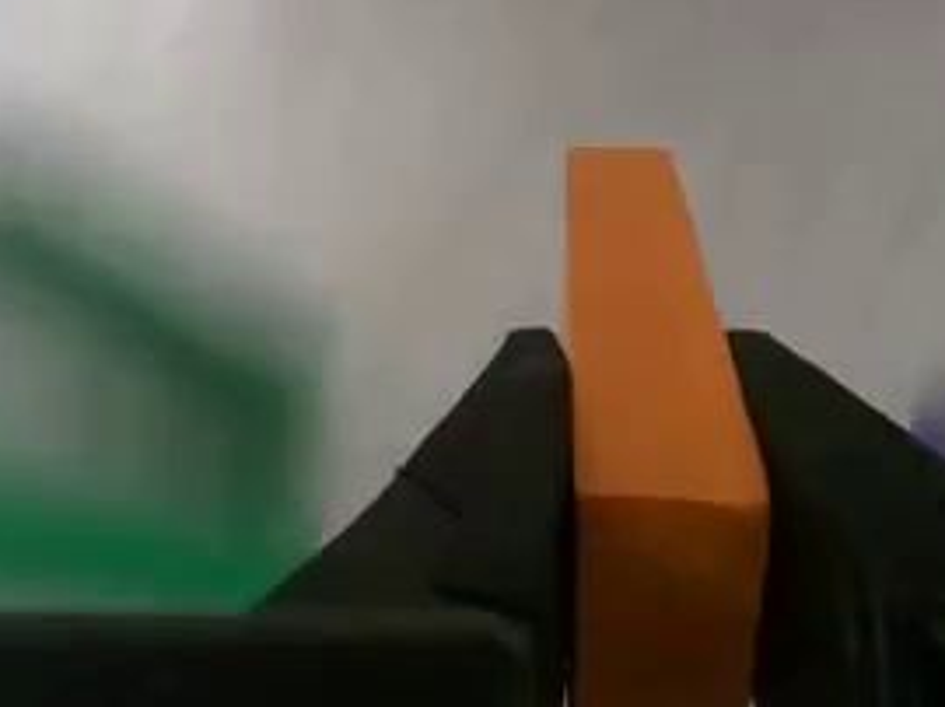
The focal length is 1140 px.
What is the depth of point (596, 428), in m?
0.083
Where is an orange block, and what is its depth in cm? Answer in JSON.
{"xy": [673, 495], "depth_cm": 7.5}
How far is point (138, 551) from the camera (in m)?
0.220
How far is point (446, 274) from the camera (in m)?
0.257
